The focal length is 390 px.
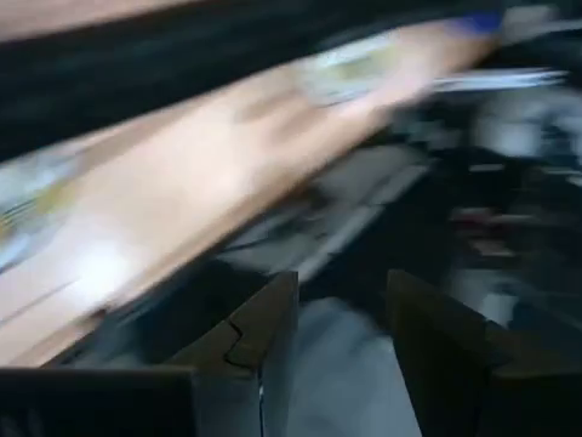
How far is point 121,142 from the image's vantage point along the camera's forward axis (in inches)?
9.96

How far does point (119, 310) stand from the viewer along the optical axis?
325 mm

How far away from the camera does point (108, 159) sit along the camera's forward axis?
0.253 metres

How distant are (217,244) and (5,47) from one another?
0.702 feet

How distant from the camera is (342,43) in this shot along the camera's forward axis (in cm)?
33.5

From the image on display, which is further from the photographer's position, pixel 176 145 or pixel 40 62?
pixel 176 145

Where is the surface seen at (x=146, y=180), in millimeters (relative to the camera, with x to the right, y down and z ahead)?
(-100, -27, 278)

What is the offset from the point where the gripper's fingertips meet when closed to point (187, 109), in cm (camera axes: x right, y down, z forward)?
(-8.6, -9.4, 16.3)

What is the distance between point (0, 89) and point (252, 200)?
204 millimetres

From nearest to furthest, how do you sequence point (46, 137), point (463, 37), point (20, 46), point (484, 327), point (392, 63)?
point (484, 327) → point (20, 46) → point (46, 137) → point (392, 63) → point (463, 37)

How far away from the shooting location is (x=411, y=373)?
88 mm

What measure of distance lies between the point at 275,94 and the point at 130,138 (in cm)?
11.9

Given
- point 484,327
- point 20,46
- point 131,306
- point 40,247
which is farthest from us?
point 131,306

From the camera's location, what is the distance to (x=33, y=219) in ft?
0.792

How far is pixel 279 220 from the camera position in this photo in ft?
1.338

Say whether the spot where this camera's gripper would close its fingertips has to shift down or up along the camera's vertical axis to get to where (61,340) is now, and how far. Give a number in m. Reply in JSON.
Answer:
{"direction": "down", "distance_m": 0.072}

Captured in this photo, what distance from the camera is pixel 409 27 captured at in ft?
1.264

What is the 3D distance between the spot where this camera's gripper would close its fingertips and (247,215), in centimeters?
26.9

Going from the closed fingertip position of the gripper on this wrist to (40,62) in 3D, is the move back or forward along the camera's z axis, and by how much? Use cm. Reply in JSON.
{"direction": "forward", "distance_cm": 9.4}

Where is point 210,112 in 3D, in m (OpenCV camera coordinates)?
(-0.057, -0.076, 0.284)

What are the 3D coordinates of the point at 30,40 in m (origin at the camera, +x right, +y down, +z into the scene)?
(-0.126, -0.086, 0.196)

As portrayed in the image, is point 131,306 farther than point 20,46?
Yes

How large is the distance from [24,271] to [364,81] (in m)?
0.320

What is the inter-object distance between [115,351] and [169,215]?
13.5 cm

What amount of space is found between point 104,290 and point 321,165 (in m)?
0.230

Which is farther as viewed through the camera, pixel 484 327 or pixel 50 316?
pixel 50 316

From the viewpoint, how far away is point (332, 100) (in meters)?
0.366
